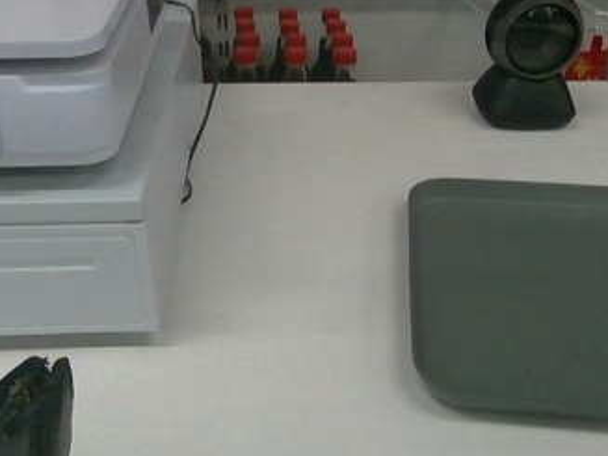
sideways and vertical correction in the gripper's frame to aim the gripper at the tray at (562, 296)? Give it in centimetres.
right 17.0 centimetres / down 24.2 centimetres
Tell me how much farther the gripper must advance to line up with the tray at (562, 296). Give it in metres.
0.330 metres
